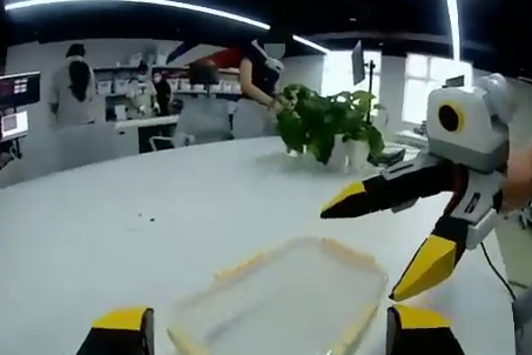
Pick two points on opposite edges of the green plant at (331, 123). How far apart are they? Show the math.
Actual size ≈ 21.2 cm
Endpoints: (327, 163), (334, 96)
Size in pixels = sqrt((334 - 327)^2 + (163 - 96)^2) = 67 px
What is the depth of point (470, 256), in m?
0.345
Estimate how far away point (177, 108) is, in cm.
321.1
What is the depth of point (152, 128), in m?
2.525
